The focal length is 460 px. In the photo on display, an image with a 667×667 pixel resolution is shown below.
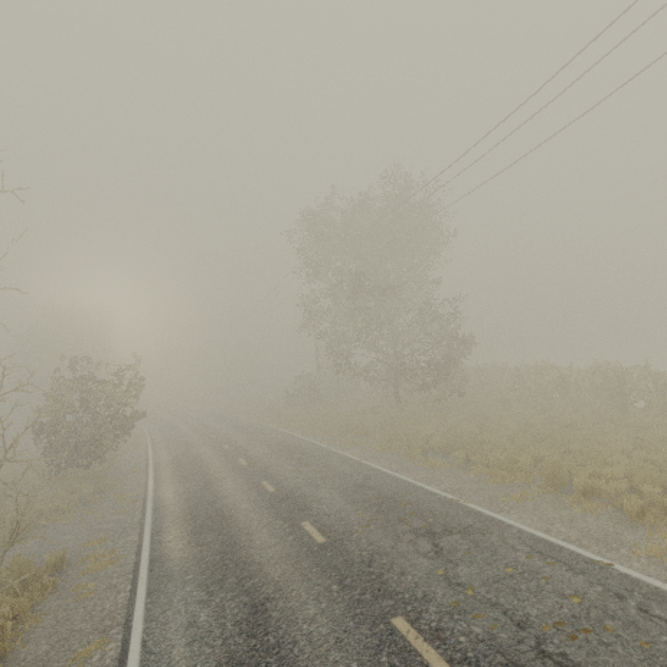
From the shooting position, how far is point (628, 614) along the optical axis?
6184 mm

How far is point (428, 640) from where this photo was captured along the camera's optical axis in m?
6.40

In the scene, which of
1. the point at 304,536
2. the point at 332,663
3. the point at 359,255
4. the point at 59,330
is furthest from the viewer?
the point at 59,330

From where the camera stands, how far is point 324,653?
21.7ft

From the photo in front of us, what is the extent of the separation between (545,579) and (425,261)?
841 inches

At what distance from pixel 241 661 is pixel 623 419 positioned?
14.6m

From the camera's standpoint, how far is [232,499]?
15.0 m

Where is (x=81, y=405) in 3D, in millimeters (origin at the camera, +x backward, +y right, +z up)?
(-23081, -11945, -3392)

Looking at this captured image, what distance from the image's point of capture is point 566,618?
6308 mm

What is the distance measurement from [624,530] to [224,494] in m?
11.5

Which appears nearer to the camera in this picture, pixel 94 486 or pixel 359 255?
pixel 94 486

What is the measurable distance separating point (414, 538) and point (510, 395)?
16.9m

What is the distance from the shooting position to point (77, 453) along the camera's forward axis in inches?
922

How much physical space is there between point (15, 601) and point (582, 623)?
38.0 feet

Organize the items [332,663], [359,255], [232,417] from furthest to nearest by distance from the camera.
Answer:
[232,417]
[359,255]
[332,663]

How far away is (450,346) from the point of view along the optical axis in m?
26.7

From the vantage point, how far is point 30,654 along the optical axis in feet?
28.4

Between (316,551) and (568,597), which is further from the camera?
(316,551)

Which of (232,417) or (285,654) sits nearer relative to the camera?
(285,654)

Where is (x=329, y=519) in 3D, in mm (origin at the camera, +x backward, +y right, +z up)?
(-11634, -60, -4544)

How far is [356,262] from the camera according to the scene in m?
25.9

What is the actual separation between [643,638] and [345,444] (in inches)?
634
